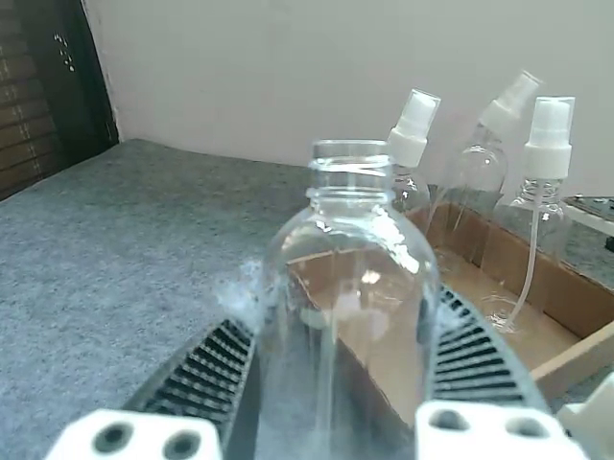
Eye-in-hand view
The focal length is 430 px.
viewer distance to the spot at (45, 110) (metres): 0.52
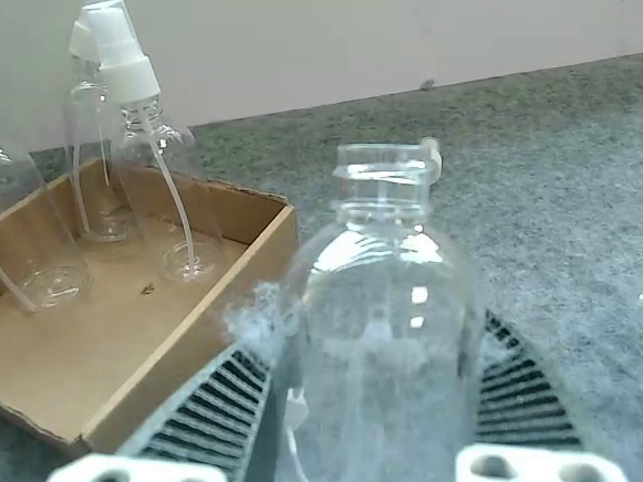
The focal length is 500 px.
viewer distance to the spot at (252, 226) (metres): 0.30
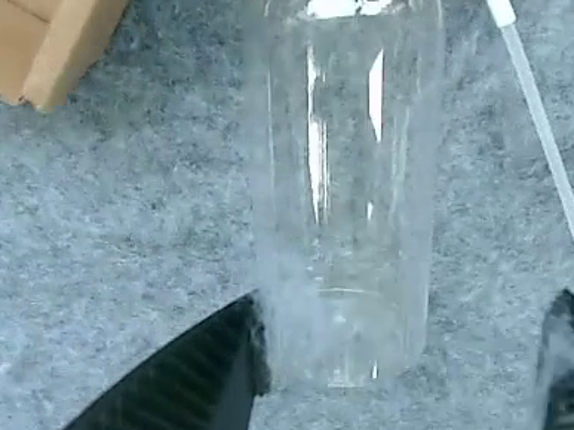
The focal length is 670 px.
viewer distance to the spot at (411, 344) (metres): 0.19
